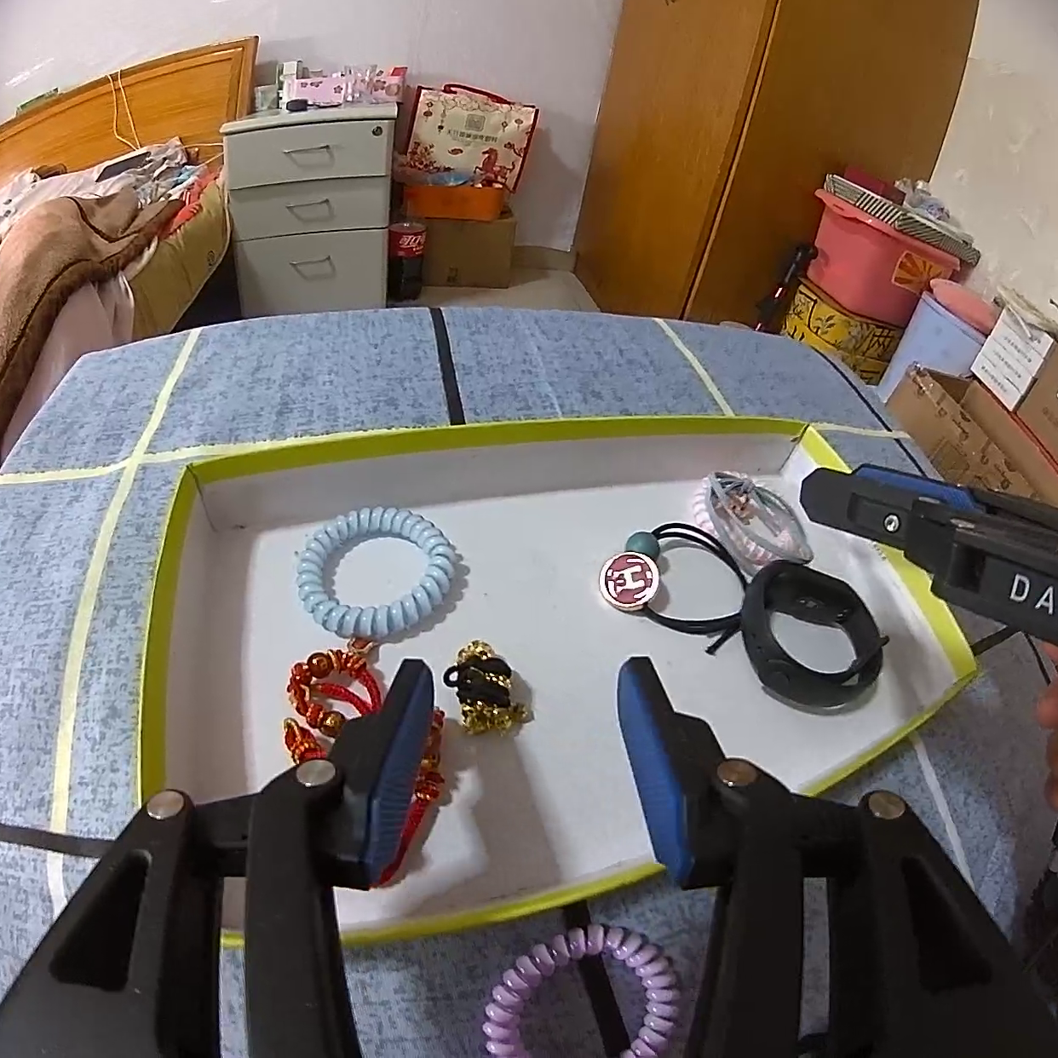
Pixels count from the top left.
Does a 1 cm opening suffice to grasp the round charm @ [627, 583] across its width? No
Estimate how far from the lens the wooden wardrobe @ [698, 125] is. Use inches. 30.4
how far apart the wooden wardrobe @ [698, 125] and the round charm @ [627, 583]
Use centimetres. 108.3
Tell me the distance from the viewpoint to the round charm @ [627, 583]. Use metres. 0.178
